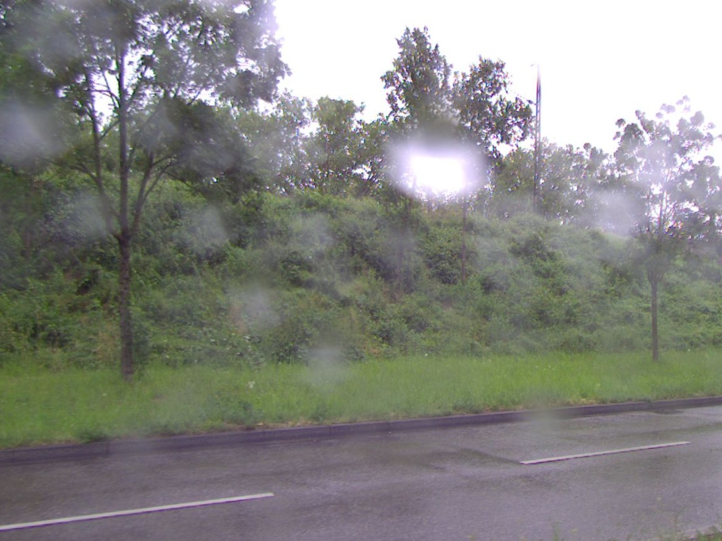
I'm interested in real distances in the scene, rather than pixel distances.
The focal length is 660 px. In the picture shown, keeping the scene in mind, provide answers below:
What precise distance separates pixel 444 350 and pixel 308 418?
8.82 metres

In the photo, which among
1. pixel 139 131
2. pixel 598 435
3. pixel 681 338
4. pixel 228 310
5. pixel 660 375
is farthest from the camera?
pixel 681 338

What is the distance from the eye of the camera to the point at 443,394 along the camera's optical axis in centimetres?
1163

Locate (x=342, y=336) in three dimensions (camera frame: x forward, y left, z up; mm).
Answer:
(17064, 460, -1632)

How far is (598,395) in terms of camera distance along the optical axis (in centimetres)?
1261

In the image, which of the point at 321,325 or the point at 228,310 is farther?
the point at 228,310

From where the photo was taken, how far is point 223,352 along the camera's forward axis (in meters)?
15.5

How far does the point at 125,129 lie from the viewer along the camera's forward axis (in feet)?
34.9

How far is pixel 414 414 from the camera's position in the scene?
1051 centimetres

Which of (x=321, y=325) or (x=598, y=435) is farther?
(x=321, y=325)

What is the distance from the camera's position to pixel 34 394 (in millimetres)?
10987

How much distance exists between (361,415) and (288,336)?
6331 mm

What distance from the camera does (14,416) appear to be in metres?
9.15

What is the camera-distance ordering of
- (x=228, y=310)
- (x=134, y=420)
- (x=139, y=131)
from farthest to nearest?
(x=228, y=310) > (x=139, y=131) > (x=134, y=420)

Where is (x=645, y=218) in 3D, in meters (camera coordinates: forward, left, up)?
(18.78, -8.23, 1.45)

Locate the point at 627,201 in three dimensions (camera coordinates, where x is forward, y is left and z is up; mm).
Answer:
(19950, -8167, 2037)

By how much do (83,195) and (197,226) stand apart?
3.78m

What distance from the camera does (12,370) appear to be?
44.0 feet

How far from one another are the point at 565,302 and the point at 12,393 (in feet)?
58.8

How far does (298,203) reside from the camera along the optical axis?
2604 centimetres

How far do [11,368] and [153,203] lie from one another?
9.27 m

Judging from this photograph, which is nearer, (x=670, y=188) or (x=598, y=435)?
(x=598, y=435)

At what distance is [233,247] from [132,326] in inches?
326
